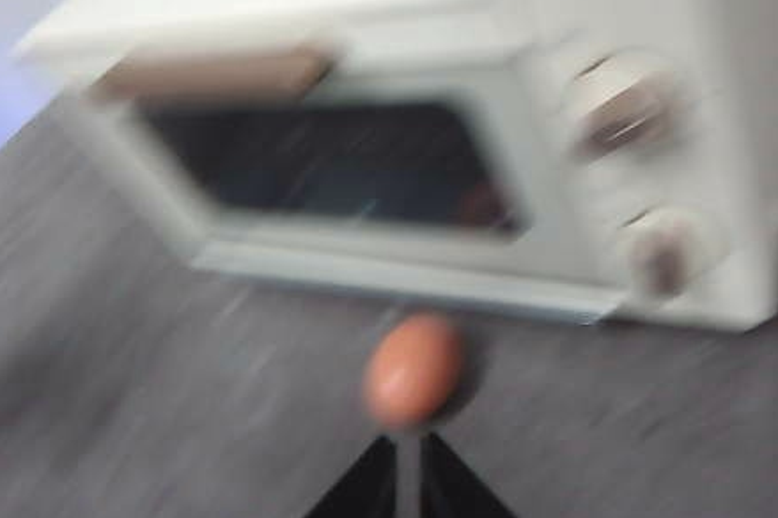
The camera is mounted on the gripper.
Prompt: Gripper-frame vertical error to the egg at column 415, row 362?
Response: Down 11.6 centimeters

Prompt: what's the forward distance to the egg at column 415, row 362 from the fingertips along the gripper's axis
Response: 24.9 centimeters

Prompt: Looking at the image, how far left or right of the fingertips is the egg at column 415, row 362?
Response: Right 0.5 centimeters

